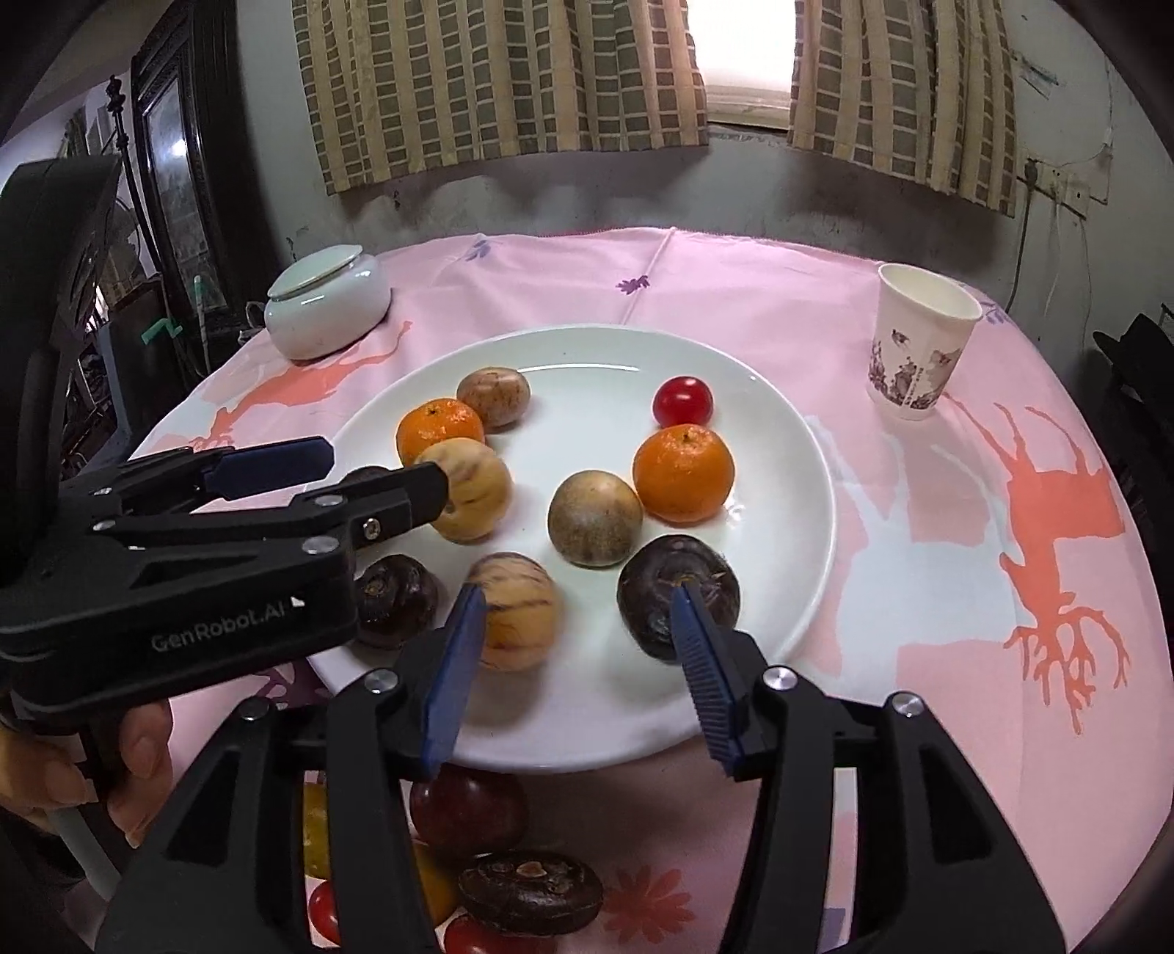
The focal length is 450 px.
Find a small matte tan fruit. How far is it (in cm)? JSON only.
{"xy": [478, 478], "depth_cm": 18.2}
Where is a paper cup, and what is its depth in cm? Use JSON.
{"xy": [927, 316], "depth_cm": 17.9}
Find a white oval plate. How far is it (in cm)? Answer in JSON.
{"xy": [601, 704], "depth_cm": 14.7}
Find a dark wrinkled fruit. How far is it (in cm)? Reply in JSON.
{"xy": [674, 558], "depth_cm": 16.0}
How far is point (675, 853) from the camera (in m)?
0.110
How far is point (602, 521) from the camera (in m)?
0.175
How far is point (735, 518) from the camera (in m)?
0.197
